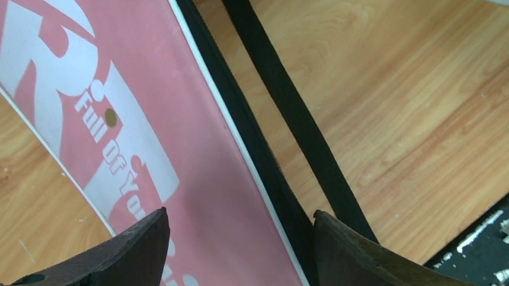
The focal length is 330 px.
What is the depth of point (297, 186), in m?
0.249
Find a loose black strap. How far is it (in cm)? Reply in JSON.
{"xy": [296, 107], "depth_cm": 24.8}
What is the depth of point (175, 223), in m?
0.187
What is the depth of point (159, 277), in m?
0.132
